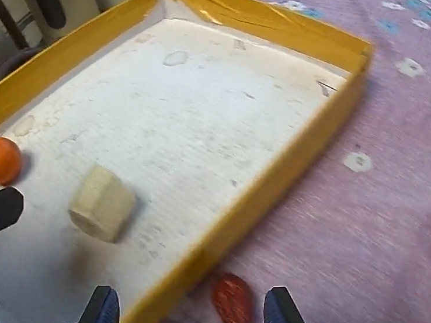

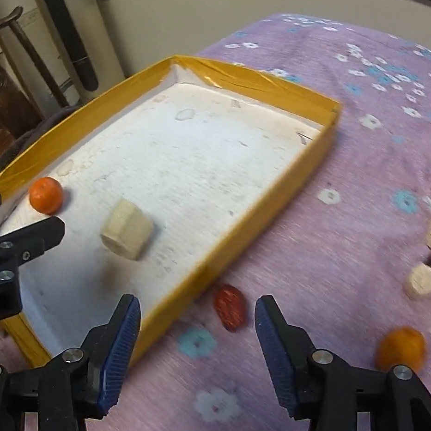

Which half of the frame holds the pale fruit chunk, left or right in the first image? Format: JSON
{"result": "left"}
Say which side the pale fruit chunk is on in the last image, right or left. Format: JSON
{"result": "left"}
